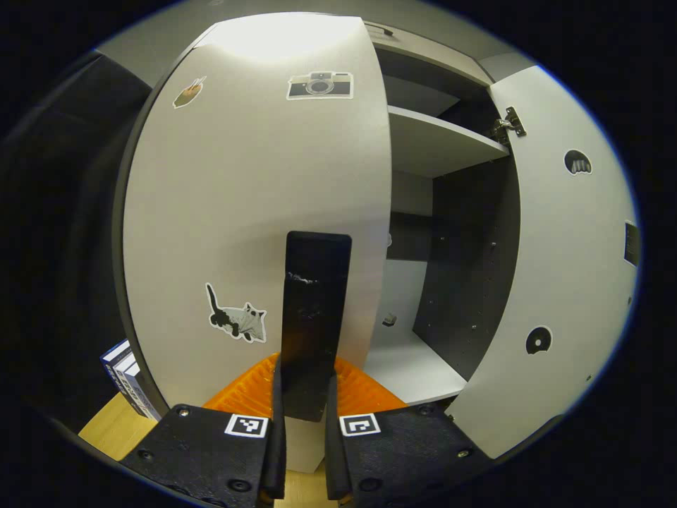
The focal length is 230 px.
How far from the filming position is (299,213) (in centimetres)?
12.3

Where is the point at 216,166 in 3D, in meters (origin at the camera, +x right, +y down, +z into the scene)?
(-0.074, -0.063, 0.115)

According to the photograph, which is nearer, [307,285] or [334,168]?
[307,285]

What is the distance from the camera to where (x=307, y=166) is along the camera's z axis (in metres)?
0.12

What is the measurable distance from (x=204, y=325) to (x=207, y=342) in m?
0.02

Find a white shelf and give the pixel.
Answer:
(436,141)

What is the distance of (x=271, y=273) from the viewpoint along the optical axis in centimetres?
12.7

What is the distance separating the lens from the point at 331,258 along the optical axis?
0.311 ft

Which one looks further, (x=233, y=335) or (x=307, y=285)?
(x=233, y=335)

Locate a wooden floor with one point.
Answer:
(108,430)

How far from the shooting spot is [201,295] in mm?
124

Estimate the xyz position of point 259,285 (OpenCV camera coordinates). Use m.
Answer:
(-0.047, 0.021, 0.127)

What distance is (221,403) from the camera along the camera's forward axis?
6.5 cm

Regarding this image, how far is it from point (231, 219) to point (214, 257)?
2.9 centimetres

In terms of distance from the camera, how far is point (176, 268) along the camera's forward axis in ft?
0.39

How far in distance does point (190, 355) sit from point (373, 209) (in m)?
0.17

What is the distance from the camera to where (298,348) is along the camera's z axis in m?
0.10

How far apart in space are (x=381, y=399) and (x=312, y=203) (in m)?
0.12
